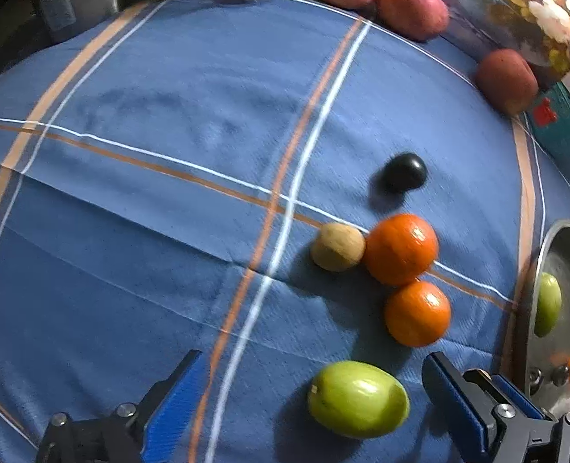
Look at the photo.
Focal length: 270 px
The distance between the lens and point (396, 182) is 14.6 cm.
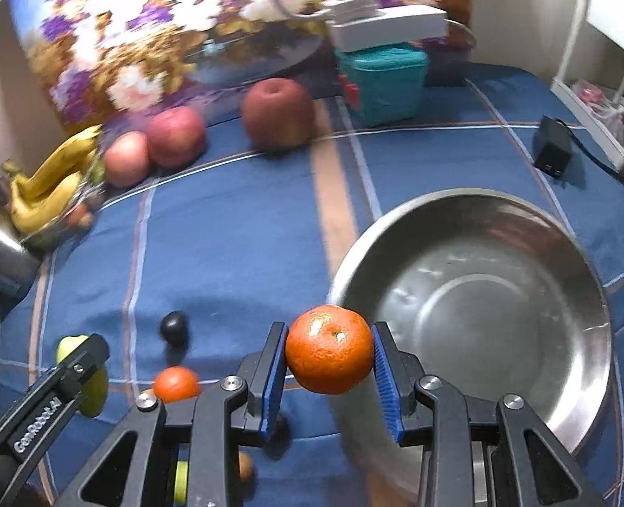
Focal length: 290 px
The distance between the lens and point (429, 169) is 24.0 cm.
